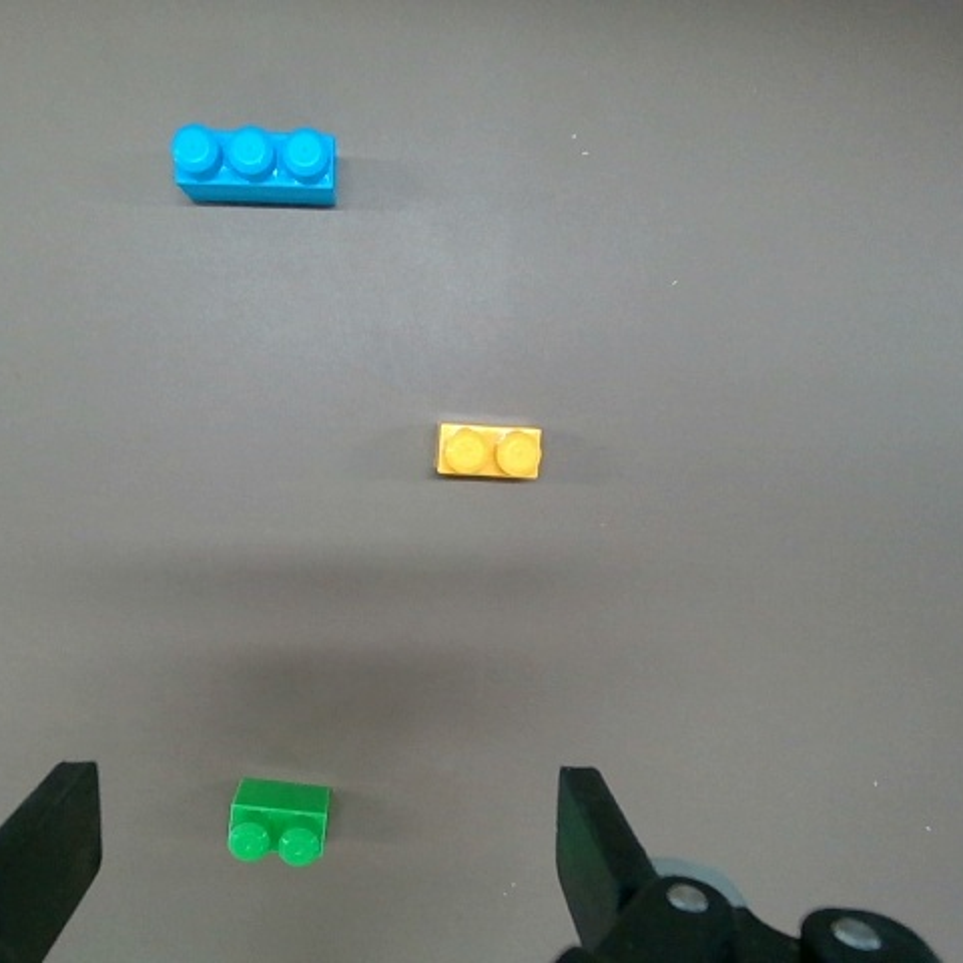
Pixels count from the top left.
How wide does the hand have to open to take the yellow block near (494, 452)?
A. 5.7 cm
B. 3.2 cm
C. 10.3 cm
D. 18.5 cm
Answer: B. 3.2 cm
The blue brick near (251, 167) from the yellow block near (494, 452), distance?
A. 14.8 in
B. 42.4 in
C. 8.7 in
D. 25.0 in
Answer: C. 8.7 in
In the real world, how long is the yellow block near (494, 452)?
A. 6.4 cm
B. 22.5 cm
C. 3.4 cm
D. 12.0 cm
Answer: A. 6.4 cm
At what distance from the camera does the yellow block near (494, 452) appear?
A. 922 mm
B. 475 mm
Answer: B. 475 mm
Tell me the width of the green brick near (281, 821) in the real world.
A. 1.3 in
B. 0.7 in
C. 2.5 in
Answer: C. 2.5 in
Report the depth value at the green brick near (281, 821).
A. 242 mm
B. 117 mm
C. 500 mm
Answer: C. 500 mm
